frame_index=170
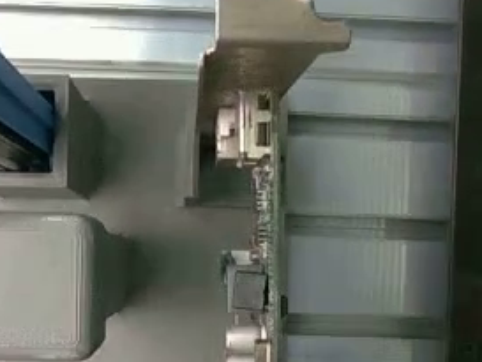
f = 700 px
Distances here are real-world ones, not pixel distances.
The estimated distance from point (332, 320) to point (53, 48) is 0.16 m.
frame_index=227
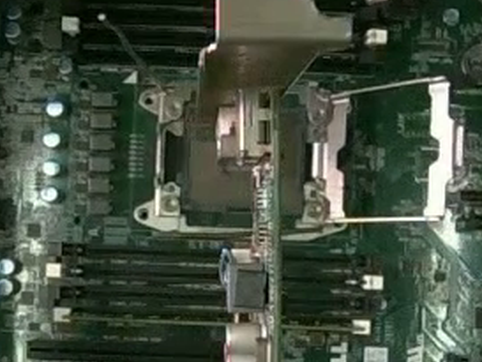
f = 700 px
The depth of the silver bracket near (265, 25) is 0.12 m.
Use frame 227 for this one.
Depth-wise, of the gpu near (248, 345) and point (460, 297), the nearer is the gpu near (248, 345).
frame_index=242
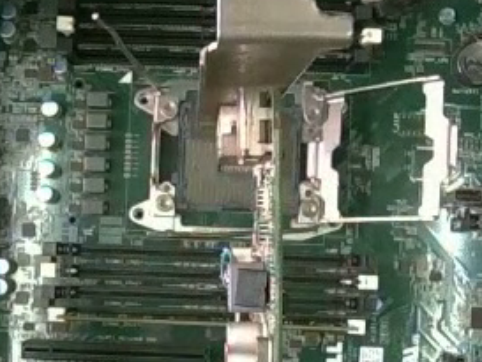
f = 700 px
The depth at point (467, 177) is 0.35 m.
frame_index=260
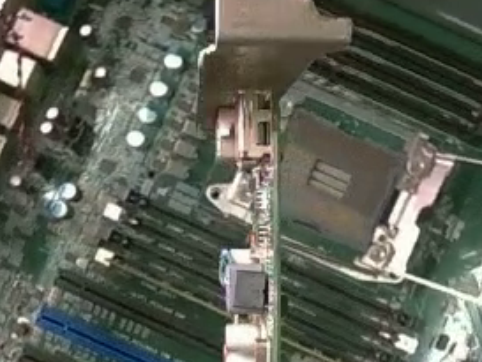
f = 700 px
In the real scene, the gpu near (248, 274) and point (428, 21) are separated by 0.24 m, point to point.
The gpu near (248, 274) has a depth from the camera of 0.15 m.
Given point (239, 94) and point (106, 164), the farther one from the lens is point (106, 164).
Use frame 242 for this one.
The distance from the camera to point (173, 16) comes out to 0.35 m.
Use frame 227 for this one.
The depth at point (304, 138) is 0.34 m.
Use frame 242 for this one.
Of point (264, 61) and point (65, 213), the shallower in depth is point (264, 61).
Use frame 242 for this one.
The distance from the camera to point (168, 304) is 0.33 m.
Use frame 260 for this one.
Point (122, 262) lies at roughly 0.32 m from the camera.
